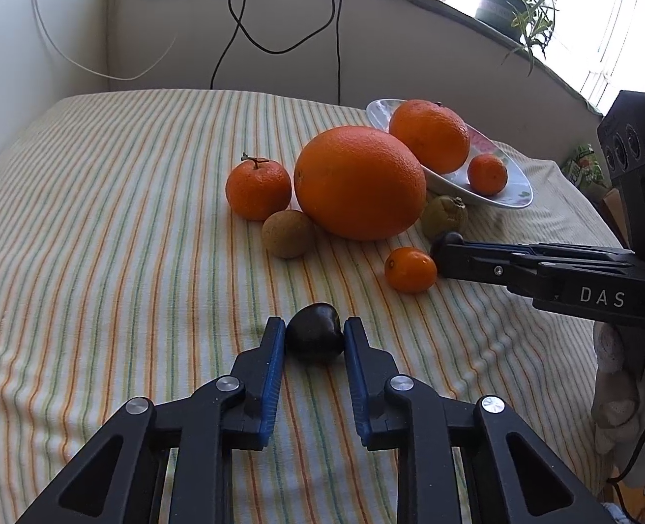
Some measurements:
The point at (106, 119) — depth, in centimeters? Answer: About 20.6 centimeters from the camera.
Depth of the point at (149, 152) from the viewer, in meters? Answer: About 0.188 meters.
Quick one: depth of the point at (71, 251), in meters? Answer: About 0.121 meters.
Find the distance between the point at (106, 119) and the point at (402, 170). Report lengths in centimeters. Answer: Close to 26.4 centimeters.
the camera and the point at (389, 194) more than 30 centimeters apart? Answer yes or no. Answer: No
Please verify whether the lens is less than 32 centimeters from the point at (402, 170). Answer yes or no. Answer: Yes
